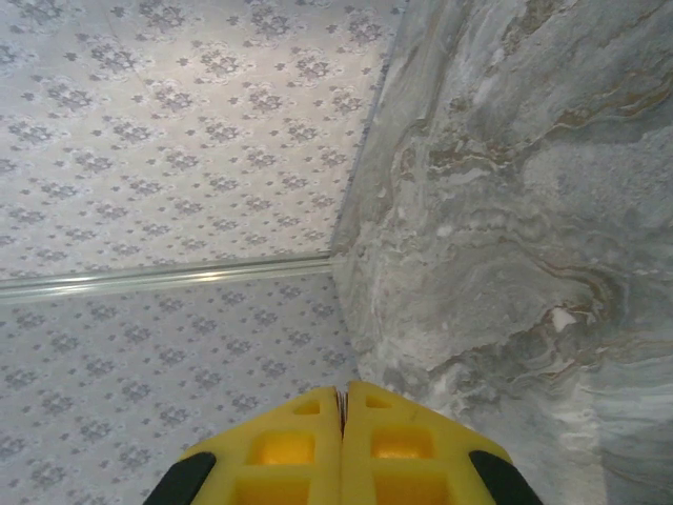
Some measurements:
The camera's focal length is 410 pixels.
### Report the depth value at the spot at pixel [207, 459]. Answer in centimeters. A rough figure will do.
Maybe 6cm.

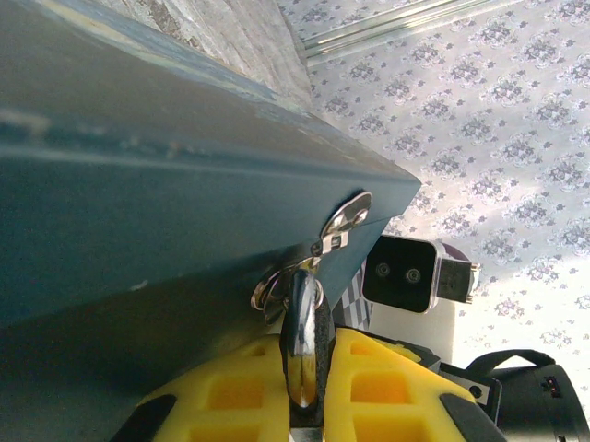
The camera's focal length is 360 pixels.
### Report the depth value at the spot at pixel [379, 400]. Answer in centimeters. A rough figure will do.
Maybe 7cm.

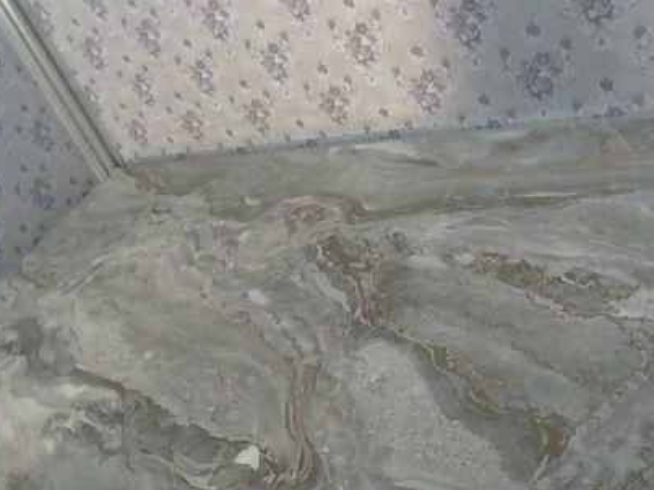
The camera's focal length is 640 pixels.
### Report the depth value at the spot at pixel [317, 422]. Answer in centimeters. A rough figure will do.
Maybe 44cm.

